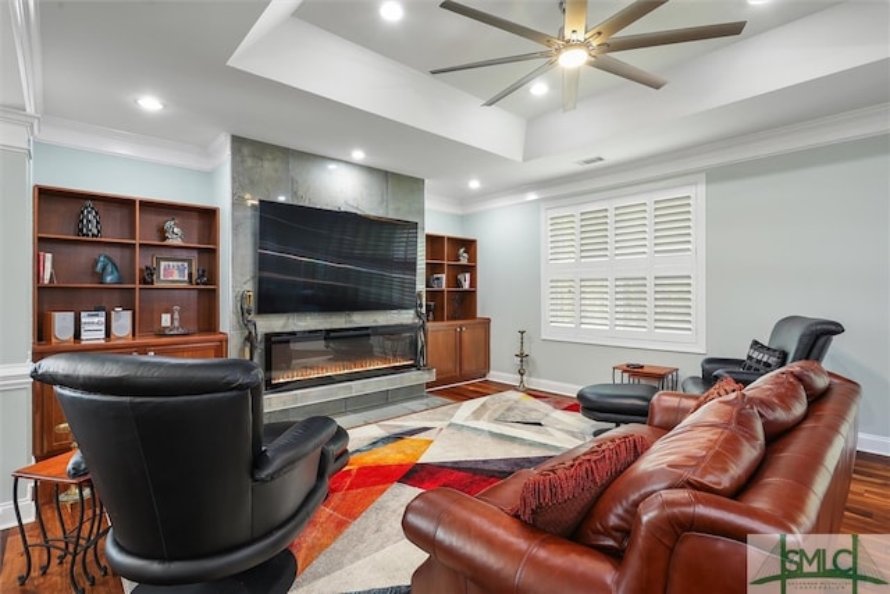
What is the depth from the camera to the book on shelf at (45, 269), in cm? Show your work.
Edges: (45, 251), (45, 284)
Actual span across the view ~ 25.3 cm
Span in the image = 284 - 251 = 33 px
Focal length ~ 430 px
Distance from the camera = focal length * actual span / span in the image = 430 * 25.3 / 33 = 329.7 cm
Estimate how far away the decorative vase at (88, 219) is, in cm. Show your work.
Edges: (89, 200), (89, 238)
Actual span across the view ~ 31.4 cm
Span in the image = 238 - 200 = 38 px
Distance from the camera = focal length * actual span / span in the image = 430 * 31.4 / 38 = 355.3 cm
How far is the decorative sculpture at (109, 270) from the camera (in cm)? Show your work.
Edges: (100, 254), (116, 283)
Actual span across the view ~ 28.8 cm
Span in the image = sqrt((116 - 100)**2 + (283 - 254)**2) = 33 px
Distance from the camera = focal length * actual span / span in the image = 430 * 28.8 / 33 = 375.3 cm
